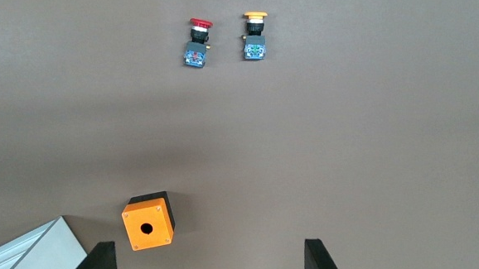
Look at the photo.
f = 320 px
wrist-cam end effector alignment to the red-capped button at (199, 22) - Left by 3.8 centimeters and up by 19.1 centimeters
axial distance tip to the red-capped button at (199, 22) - 38.3 centimeters
